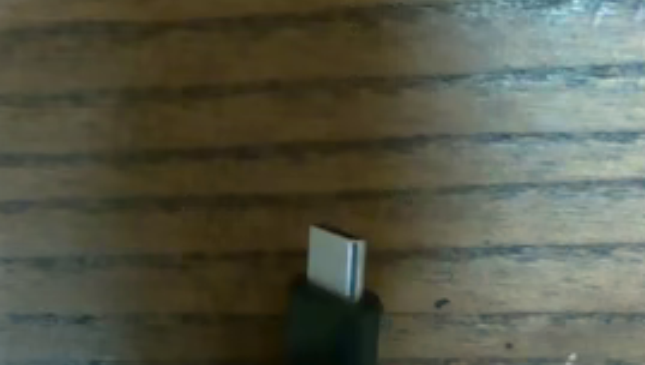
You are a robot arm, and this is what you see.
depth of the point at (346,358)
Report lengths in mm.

91

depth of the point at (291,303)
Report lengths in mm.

95

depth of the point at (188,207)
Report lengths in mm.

96

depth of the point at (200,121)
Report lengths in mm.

94

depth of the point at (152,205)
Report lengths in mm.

96

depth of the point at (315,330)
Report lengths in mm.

93

